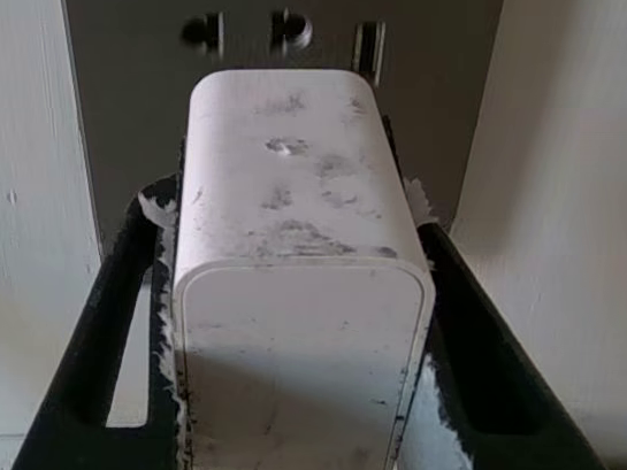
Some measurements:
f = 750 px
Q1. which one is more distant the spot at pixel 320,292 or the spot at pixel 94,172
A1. the spot at pixel 94,172

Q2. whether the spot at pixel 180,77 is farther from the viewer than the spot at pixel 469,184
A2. nope

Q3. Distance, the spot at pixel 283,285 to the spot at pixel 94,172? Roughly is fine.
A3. about 90 mm

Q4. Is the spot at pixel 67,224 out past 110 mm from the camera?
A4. yep

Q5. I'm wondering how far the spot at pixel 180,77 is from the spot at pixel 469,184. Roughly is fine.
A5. about 78 mm

